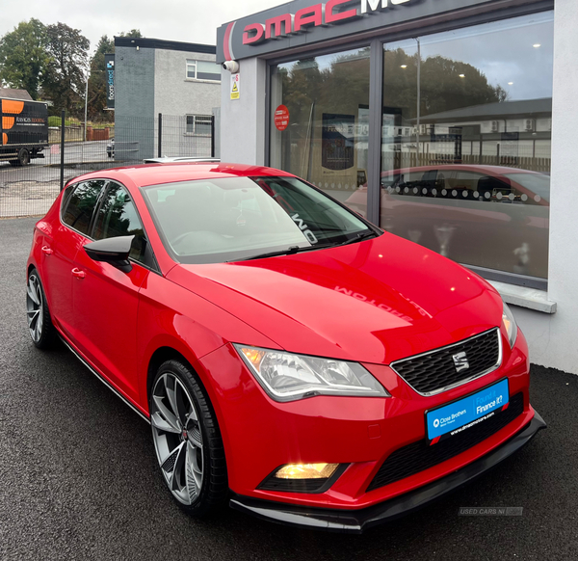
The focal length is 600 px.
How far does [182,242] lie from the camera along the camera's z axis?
3.27 meters

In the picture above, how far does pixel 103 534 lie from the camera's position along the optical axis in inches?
106

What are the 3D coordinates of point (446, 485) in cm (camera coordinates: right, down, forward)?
(63, 82, 239)

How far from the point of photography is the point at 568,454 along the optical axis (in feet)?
10.8

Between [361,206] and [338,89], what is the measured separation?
5.17 ft

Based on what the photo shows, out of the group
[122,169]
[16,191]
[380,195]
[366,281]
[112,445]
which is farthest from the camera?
[16,191]

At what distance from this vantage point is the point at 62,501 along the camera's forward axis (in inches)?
116

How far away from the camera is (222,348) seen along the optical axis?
246 centimetres

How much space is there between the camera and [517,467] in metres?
3.14

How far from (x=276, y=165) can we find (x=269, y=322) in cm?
656

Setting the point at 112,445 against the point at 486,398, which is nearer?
the point at 486,398

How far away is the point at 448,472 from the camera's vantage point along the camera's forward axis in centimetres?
243

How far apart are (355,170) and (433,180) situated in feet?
4.03

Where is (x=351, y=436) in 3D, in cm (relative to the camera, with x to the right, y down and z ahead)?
(23, 58, 224)

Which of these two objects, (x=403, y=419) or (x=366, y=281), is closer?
(x=403, y=419)

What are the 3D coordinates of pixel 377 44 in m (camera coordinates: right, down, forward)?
(0.98, -2.62, 6.64)

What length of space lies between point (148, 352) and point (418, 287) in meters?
1.37

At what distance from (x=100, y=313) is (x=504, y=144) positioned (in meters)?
4.10

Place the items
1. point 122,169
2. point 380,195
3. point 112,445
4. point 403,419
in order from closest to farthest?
point 403,419 < point 112,445 < point 122,169 < point 380,195

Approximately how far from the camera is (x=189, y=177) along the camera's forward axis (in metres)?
3.83

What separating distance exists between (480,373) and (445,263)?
0.92 m

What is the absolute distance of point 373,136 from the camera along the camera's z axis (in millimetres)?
6824
